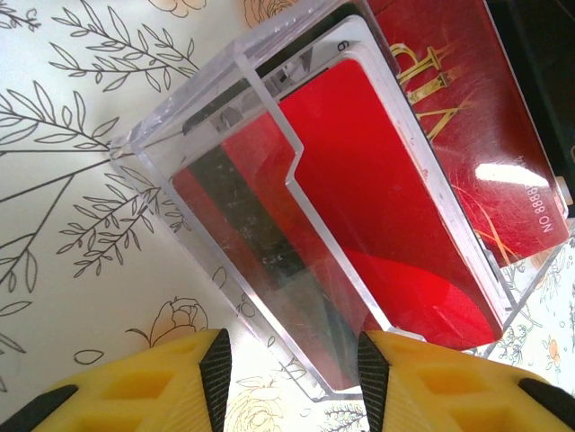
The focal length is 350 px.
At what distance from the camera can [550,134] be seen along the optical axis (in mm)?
100

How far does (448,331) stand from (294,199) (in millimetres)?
56

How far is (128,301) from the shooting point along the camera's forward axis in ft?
0.297

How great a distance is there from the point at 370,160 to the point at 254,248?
37mm

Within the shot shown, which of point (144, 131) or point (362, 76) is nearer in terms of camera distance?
point (362, 76)

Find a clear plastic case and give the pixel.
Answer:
[225,108]

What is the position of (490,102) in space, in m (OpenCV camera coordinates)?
(0.055, -0.031, 0.095)

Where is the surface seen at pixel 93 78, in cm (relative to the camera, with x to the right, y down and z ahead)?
(-5.2, -3.6, 9.1)

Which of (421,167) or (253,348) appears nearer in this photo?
(421,167)

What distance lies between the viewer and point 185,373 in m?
0.067

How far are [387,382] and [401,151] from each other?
5.0 centimetres

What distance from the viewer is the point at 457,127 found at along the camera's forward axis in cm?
9.7

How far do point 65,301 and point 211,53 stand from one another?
0.083 metres

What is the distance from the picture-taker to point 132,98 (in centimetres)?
9.6

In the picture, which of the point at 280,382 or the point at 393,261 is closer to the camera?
the point at 393,261

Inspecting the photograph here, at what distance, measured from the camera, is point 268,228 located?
0.088 metres

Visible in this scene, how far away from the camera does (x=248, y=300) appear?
0.362ft

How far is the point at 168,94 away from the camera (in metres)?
0.102
